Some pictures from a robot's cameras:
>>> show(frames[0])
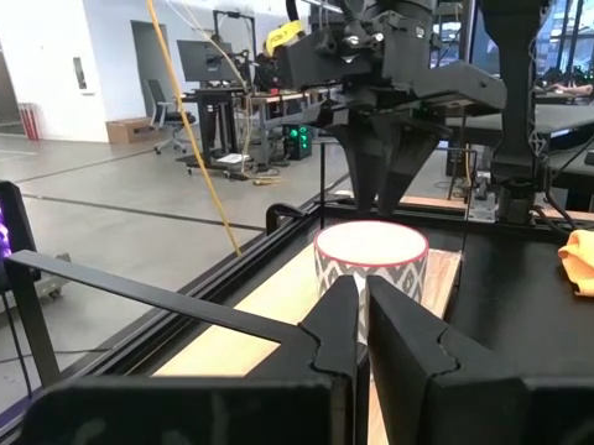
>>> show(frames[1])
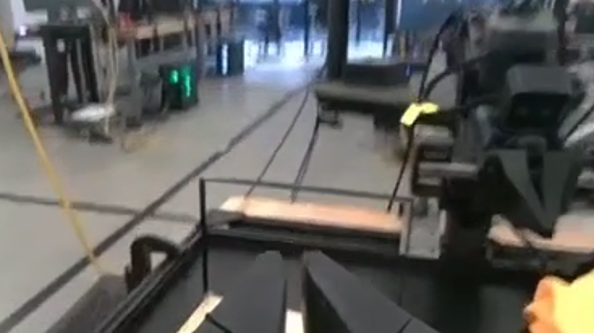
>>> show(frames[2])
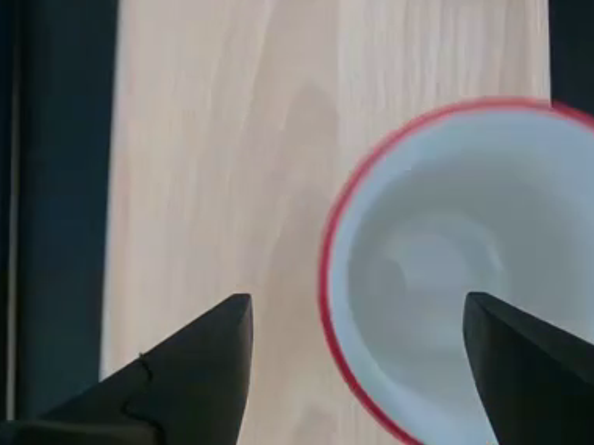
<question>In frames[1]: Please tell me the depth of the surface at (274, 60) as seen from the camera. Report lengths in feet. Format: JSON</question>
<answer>{"value_ft": 17.0}</answer>
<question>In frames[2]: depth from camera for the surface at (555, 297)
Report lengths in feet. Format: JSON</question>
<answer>{"value_ft": 0.6}</answer>
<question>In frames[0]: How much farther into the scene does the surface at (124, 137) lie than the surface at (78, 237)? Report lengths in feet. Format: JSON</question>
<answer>{"value_ft": 8.8}</answer>
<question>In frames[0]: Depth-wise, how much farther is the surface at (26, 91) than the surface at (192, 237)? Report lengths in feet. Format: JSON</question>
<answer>{"value_ft": 9.4}</answer>
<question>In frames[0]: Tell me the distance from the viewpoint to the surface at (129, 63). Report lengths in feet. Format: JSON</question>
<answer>{"value_ft": 18.2}</answer>
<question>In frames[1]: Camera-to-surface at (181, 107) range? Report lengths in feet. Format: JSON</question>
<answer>{"value_ft": 15.1}</answer>
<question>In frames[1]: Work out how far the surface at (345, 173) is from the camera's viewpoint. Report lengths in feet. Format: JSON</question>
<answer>{"value_ft": 10.2}</answer>
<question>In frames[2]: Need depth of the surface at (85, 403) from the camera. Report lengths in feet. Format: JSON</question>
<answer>{"value_ft": 0.2}</answer>
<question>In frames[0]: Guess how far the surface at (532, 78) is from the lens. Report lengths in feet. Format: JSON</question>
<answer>{"value_ft": 1.8}</answer>
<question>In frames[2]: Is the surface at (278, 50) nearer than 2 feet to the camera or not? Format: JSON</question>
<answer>{"value": true}</answer>
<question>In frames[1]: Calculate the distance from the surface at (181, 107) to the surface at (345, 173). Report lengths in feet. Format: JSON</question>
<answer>{"value_ft": 6.7}</answer>
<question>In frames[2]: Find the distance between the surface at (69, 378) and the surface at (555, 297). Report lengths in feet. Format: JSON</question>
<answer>{"value_ft": 0.7}</answer>
